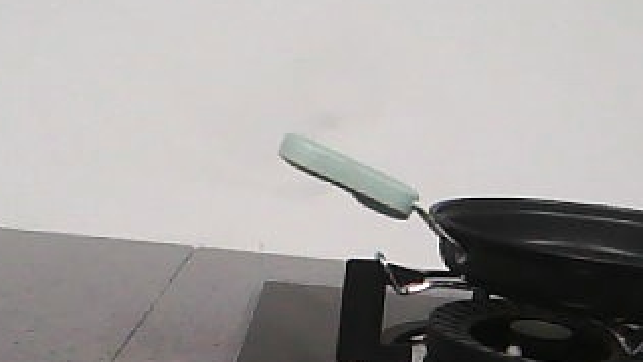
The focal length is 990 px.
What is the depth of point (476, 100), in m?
0.724
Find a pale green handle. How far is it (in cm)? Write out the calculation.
Location: (379, 191)
Opposite edges: (281, 142), (413, 209)
Apparent size = √((413 − 281)² + (209 − 142)²) = 148 px
Actual size ≈ 6.4 cm
Distance from the camera = focal length × actual size ÷ apparent size = 990 × 6.4 ÷ 148 = 42.8 cm
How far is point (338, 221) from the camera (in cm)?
75.0
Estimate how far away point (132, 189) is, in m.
0.745
